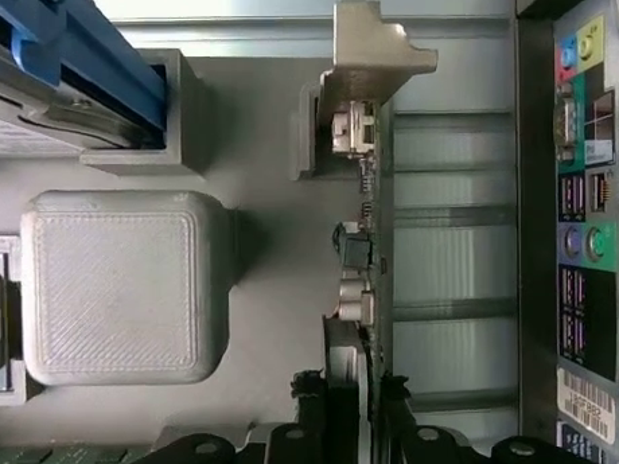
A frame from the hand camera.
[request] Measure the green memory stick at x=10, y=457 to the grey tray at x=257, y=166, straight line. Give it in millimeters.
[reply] Best guess: 149 millimeters.
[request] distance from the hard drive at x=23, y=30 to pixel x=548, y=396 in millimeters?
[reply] The distance is about 213 millimeters.
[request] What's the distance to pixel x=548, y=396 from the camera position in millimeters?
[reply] I'd estimate 209 millimeters.
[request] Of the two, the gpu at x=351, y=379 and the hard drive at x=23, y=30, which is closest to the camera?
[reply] Closer: the hard drive
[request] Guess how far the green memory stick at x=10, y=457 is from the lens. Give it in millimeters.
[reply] 203 millimeters, roughly.
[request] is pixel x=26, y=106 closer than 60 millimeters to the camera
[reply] No.
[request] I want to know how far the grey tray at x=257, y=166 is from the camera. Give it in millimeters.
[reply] It's roughly 214 millimeters from the lens.
